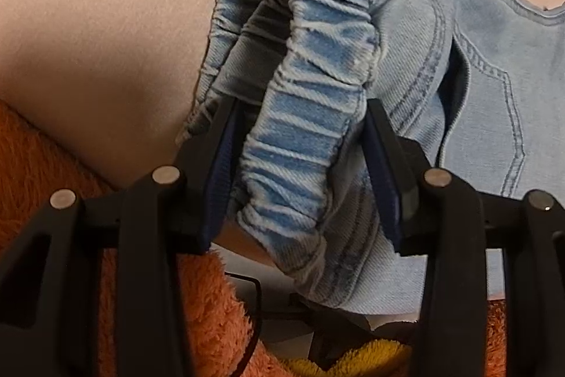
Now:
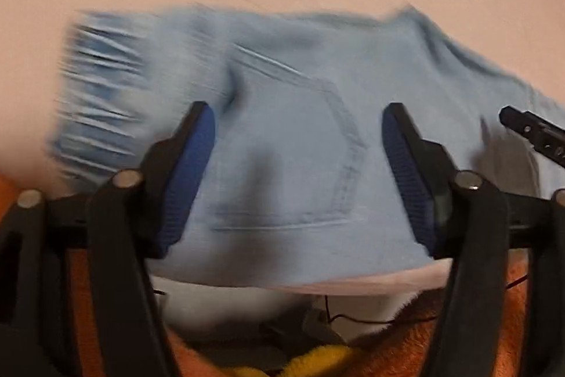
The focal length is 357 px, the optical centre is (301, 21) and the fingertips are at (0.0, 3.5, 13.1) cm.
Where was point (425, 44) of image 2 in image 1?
out of view
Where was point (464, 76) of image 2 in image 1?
out of view
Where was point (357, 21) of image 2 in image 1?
[531, 9]
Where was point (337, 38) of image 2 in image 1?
[515, 24]
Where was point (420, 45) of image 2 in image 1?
out of view
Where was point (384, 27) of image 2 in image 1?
[549, 22]
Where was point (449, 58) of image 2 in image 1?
out of view
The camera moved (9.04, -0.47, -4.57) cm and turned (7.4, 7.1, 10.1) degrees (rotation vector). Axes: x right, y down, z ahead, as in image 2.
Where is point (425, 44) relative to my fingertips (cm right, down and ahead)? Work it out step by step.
Match in image 1: out of view, so can't triangulate
Estimated depth ~ 30.3 cm
Right of the camera ~ 11.0 cm
Down from the camera ~ 2.1 cm
From the fingertips = (right, down, depth) - fingertips = (11.0, 2.1, 30.3) - (0.0, 3.5, 13.1) = (11.0, -1.4, 17.2) cm
Between the fingers? no
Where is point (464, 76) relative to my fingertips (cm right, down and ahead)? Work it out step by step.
Match in image 1: out of view, so can't triangulate
Estimated depth ~ 32.7 cm
Right of the camera ~ 16.2 cm
Down from the camera ~ 5.6 cm
From the fingertips = (right, down, depth) - fingertips = (16.2, 5.6, 32.7) - (0.0, 3.5, 13.1) = (16.2, 2.1, 19.6) cm
Between the fingers? no
